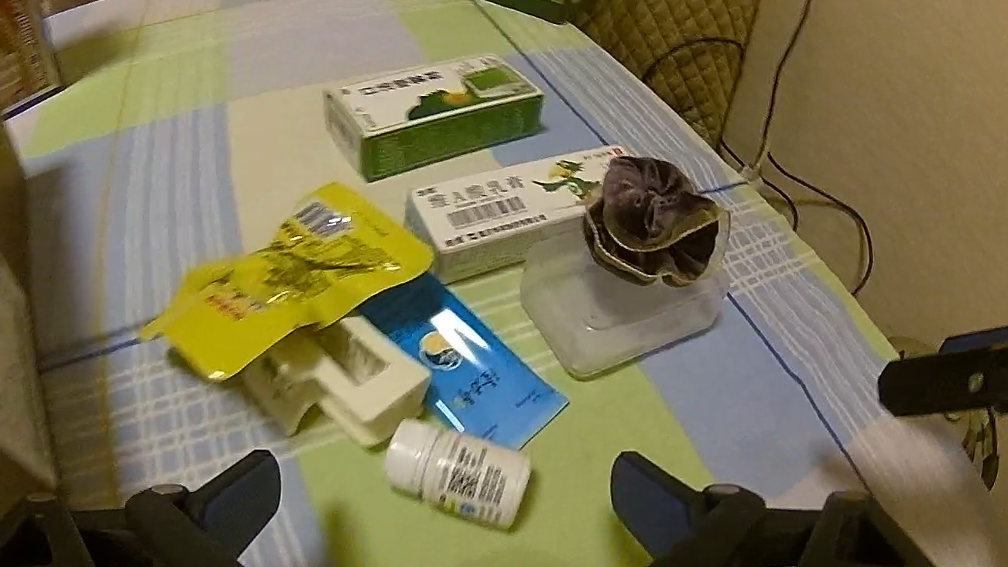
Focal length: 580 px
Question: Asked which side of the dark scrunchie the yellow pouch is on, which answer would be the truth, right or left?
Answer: left

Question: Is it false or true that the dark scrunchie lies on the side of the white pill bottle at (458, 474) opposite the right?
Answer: false

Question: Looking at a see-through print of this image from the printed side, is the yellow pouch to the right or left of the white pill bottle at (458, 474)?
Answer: left

